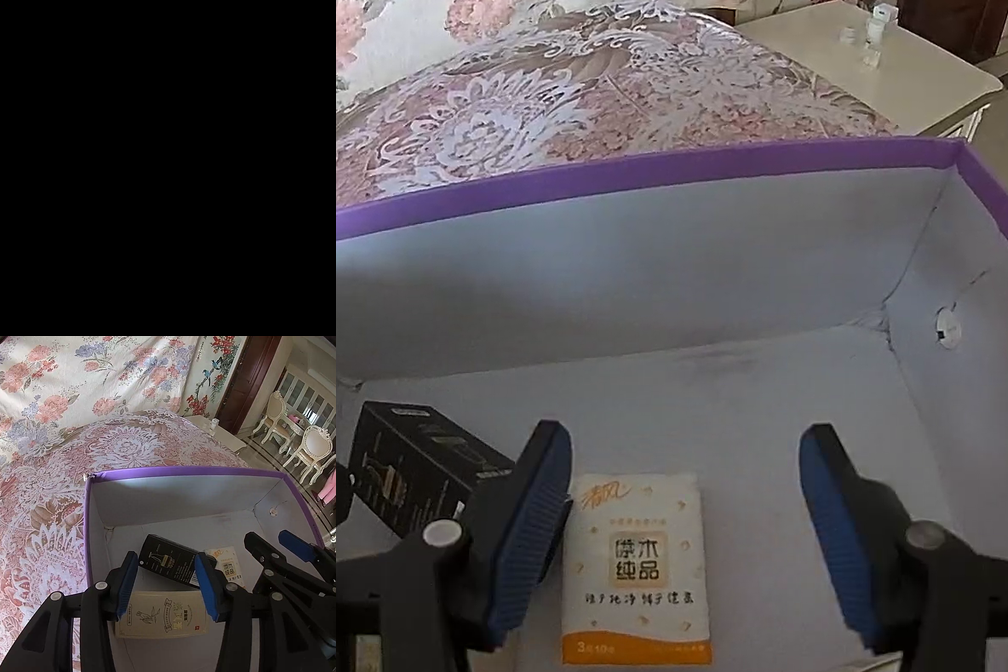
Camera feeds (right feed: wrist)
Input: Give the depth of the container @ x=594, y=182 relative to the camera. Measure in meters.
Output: ~0.161 meters.
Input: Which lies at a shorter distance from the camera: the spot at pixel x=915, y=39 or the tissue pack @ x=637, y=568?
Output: The tissue pack @ x=637, y=568.
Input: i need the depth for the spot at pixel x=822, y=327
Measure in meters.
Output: ~0.250 meters.
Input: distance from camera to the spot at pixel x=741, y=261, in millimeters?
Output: ~201 millimeters.
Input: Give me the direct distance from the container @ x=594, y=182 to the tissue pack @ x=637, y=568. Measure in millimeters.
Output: ~131 millimeters.
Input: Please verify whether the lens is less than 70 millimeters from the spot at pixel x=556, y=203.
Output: No.
